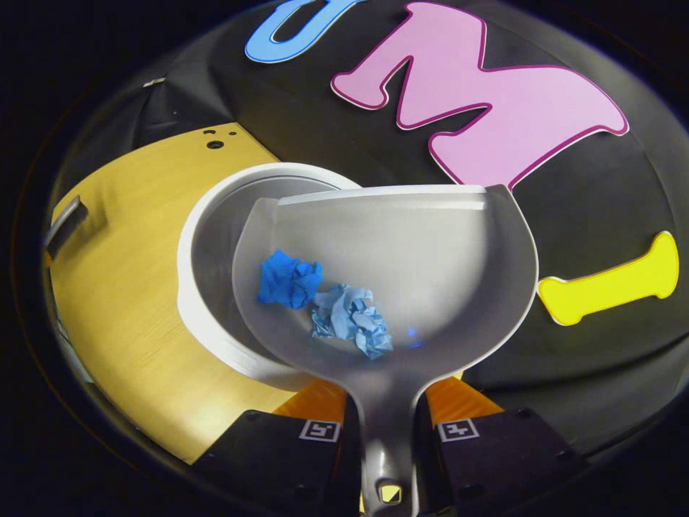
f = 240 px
depth reading for pixel <416, 317> (m) = 0.144
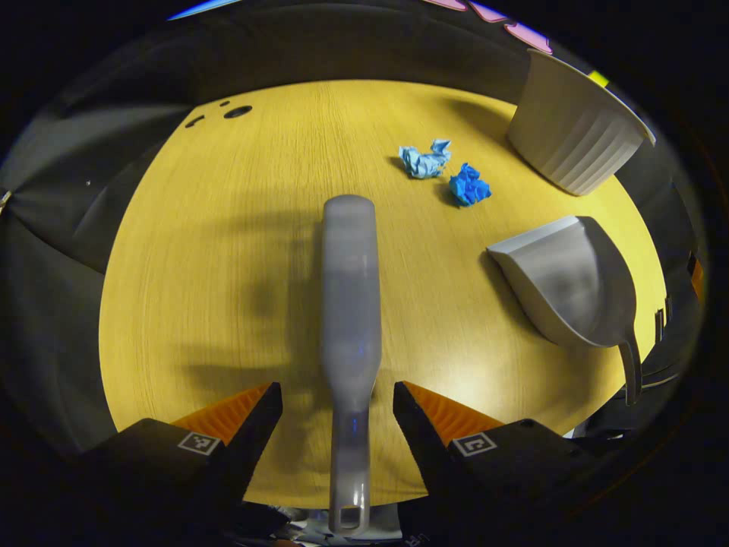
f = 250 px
depth reading for pixel <367, 117> (m) = 0.288
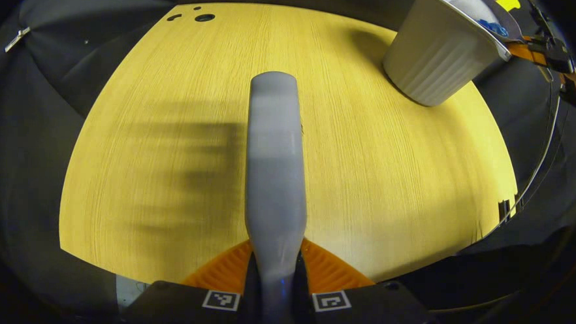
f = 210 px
depth reading for pixel <241, 134> (m) = 0.259
